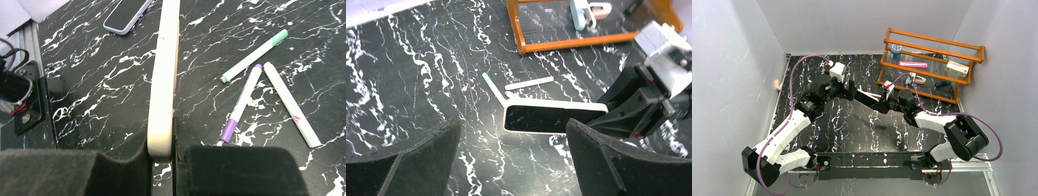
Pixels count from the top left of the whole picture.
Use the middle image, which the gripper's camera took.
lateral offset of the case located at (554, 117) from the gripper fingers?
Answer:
2.3 inches right.
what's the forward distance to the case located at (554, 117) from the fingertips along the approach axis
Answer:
2.4 inches.
